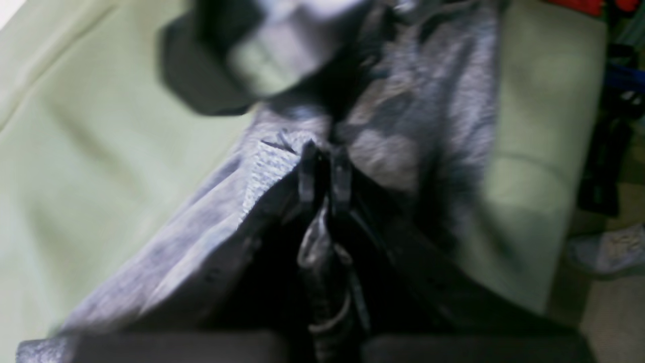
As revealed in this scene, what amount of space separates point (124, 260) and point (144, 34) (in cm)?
21.6

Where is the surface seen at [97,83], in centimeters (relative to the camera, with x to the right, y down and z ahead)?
(-21.0, -9.2, 24.6)

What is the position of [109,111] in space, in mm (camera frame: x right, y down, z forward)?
(-186, -62, 232)

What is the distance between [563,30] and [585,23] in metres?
0.019

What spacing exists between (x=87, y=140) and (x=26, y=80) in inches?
4.84

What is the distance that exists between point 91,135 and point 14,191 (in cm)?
7.1

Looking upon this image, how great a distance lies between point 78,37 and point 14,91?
8.0cm

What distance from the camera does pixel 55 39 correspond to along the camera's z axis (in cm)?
28.0

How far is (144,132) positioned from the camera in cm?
21.8

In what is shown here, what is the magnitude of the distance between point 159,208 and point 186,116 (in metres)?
0.076

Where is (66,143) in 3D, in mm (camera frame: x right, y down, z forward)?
(-218, -34, 224)

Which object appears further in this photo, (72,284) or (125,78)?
(125,78)

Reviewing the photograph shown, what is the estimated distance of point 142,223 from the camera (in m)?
0.188

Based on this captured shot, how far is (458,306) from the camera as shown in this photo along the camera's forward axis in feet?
0.174

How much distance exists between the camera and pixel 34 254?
18.9 centimetres

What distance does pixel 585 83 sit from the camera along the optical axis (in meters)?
0.172

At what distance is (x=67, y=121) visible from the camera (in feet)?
0.766

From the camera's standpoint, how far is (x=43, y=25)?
0.291 m

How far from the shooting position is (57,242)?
0.625 feet
